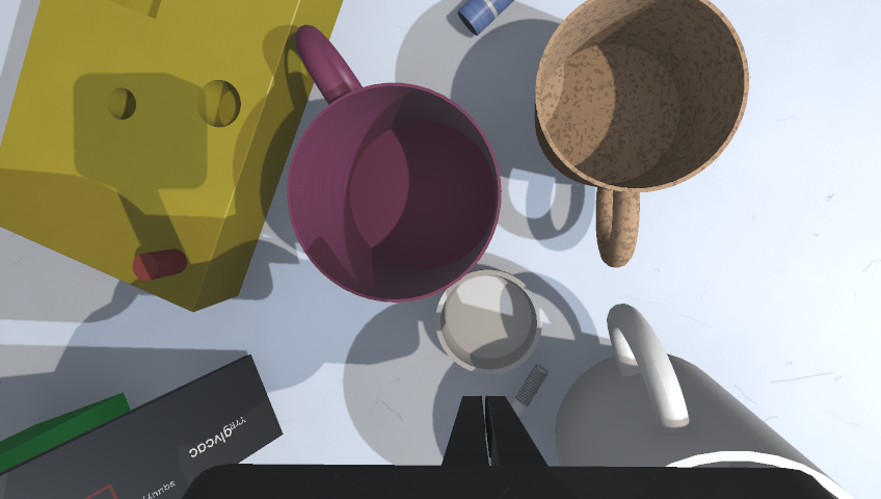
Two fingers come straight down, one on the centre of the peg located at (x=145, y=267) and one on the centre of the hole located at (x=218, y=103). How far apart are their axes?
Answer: 7.3 cm
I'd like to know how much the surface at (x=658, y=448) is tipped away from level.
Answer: 90 degrees
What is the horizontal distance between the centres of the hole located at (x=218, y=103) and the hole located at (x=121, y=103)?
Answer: 4.5 cm
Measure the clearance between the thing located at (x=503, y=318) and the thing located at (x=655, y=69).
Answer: 3.6 cm
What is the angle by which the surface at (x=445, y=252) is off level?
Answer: 0 degrees
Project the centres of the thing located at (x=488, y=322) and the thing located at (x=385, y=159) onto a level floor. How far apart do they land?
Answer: 6.8 cm
